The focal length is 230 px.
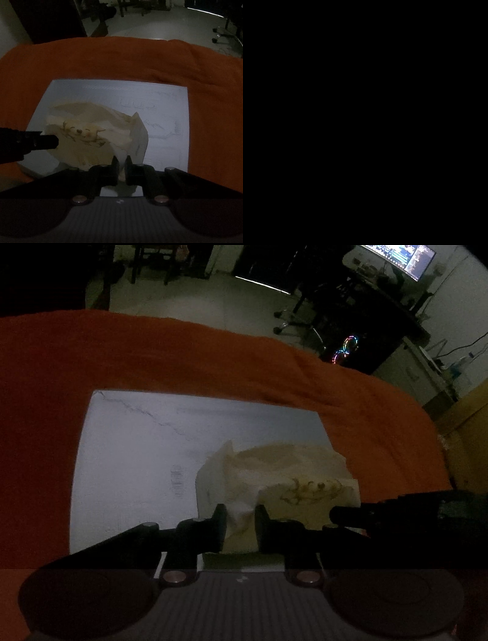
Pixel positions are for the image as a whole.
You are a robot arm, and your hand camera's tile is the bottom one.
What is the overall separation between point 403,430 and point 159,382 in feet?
2.034

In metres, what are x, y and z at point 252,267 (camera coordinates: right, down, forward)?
(0.084, -2.171, 2.009)

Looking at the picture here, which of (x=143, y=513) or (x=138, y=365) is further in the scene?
(x=138, y=365)

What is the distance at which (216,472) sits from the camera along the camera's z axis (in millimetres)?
158

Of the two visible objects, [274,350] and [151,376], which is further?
[274,350]

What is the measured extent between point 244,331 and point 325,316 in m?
0.597

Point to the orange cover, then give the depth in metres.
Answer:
[182,360], 0.359 metres

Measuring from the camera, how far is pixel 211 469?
166 millimetres

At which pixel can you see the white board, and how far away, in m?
(137, 452), 0.225 m

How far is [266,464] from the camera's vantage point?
16.0cm

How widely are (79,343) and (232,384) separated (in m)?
0.304

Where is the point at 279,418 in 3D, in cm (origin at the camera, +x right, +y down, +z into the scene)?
(4.9, -4.9, 32.8)

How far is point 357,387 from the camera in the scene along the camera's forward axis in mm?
533

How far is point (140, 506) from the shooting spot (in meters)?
0.200

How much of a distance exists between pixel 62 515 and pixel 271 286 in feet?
9.696

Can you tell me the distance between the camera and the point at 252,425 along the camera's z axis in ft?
0.990

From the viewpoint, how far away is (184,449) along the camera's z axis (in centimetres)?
24.8

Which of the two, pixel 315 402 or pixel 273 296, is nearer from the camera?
pixel 315 402

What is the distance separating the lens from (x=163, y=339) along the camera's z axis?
37.3 centimetres

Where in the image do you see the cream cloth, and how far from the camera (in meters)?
[274,476], 0.153 meters
